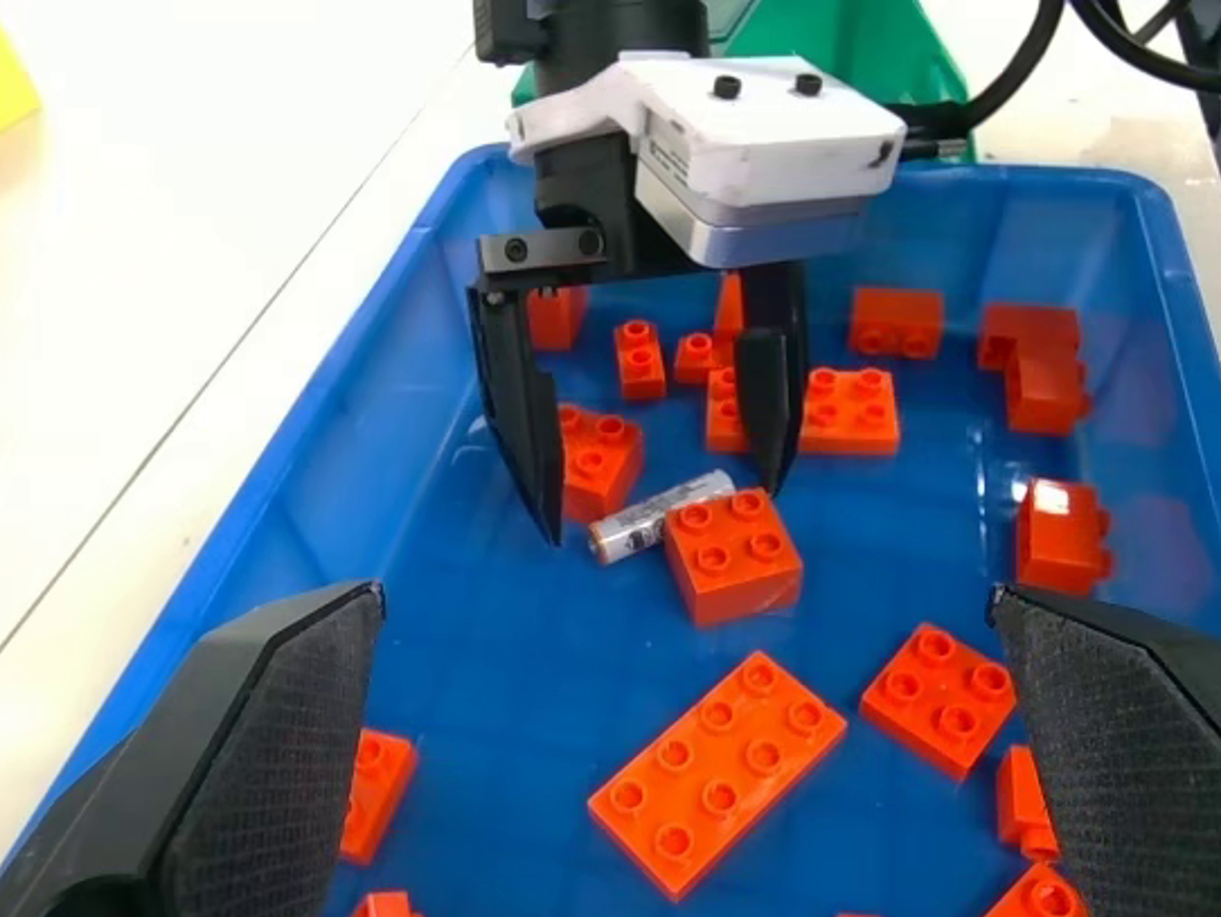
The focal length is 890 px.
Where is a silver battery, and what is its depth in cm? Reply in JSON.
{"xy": [634, 530], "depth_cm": 24.6}
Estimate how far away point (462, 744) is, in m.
0.222
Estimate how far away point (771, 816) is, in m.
0.203
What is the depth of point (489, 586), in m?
0.253
